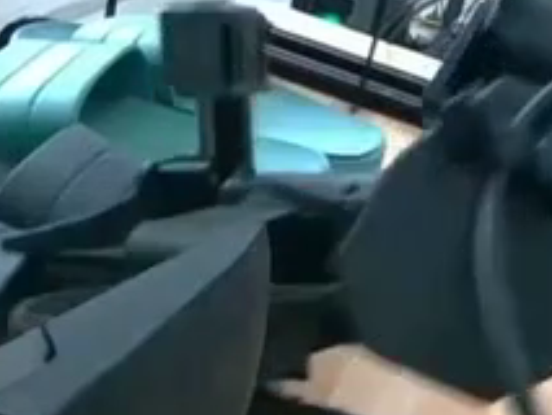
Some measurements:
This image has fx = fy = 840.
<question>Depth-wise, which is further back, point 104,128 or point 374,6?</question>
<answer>point 374,6</answer>
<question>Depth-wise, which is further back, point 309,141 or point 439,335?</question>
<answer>point 309,141</answer>
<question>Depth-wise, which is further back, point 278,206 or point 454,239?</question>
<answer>point 278,206</answer>
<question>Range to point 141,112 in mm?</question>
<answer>540 mm</answer>
